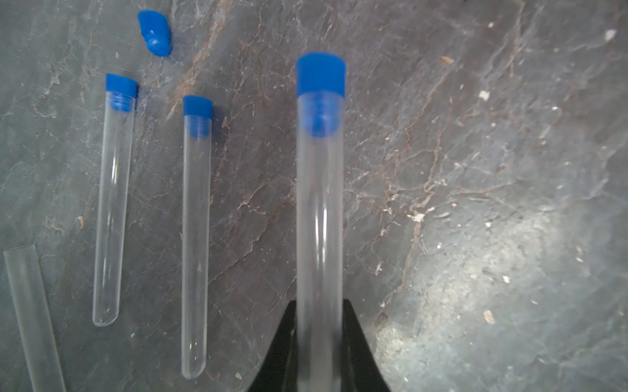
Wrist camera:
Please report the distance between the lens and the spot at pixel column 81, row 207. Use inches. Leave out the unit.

6.5

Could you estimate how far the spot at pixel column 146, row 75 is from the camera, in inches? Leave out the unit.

6.0

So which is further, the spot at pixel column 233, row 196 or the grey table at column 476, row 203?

spot at pixel column 233, row 196

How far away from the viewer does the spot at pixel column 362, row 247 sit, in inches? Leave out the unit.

4.7

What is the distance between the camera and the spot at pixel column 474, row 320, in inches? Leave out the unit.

4.2

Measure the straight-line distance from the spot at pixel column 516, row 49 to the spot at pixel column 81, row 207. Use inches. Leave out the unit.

11.4

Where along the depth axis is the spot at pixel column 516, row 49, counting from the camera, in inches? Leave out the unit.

4.1

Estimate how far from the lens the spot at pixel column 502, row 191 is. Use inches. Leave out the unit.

4.1

